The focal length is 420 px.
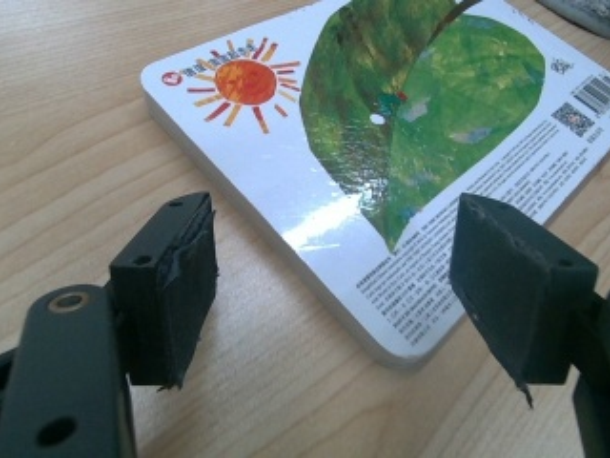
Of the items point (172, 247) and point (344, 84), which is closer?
point (172, 247)

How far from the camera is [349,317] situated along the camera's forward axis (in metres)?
0.110

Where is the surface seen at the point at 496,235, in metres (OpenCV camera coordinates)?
(0.038, 0.001, 0.082)

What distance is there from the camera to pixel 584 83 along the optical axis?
180 mm

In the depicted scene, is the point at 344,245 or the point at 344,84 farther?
the point at 344,84

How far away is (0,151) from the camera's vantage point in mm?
126

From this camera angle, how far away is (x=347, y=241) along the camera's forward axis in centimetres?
12.0

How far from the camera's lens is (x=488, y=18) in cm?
19.5

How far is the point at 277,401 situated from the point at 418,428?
38mm

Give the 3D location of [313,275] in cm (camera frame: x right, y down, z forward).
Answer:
(0.2, 1.3, 11.4)

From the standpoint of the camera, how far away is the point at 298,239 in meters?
0.118

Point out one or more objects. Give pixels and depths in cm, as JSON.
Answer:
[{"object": "book", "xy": [401, 123], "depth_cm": 14.9}]

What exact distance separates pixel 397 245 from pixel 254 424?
0.205 ft

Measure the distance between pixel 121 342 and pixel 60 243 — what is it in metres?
0.064

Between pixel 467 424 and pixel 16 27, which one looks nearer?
pixel 467 424

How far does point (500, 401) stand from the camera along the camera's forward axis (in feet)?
0.376

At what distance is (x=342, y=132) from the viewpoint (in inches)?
5.56

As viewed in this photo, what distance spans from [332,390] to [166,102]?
101 mm
